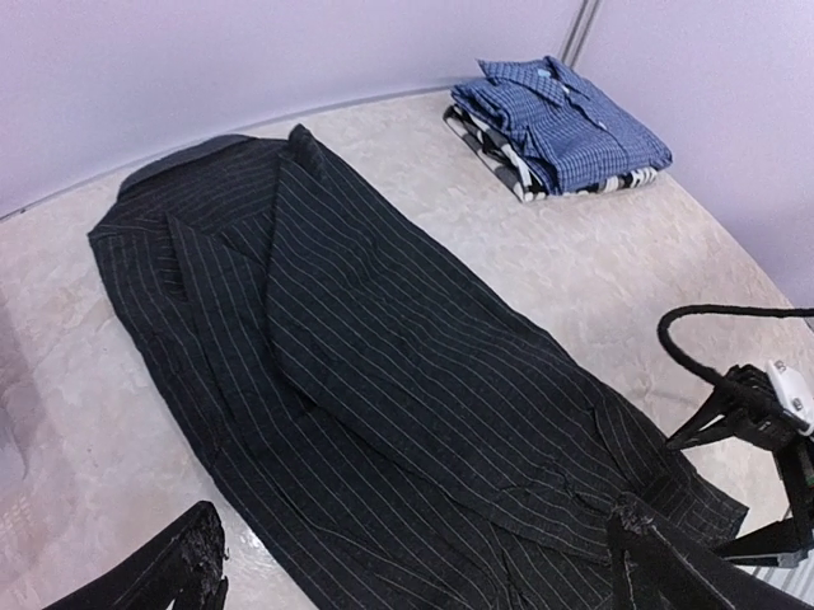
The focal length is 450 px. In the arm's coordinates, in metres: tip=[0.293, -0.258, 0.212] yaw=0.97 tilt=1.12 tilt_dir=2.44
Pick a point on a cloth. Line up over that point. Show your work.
Cloth: at (416, 450)
Going straight down, the gripper lands at: (355, 573)
Gap right in the image ≈ 0.038 m
Gap up in the image ≈ 0.081 m
Image right, in the arm's axes = (cos(yaw), sin(yaw)) = (cos(0.97), sin(0.97)) = (0.565, 0.825)
Image up, in the arm's axes = (-sin(yaw), cos(yaw)) = (-0.825, 0.565)
Move = gap right * image right + gap up * image up = 0.038 * (0.565, 0.825) + 0.081 * (-0.825, 0.565) = (-0.045, 0.077) m
Target = tip + move = (0.293, -0.258) + (-0.045, 0.077) = (0.248, -0.181) m
Distance to move = sqrt((-0.045)^2 + 0.077^2) = 0.089 m
Lined up before moving (within 0.02 m)? 0.089 >= 0.02, so no
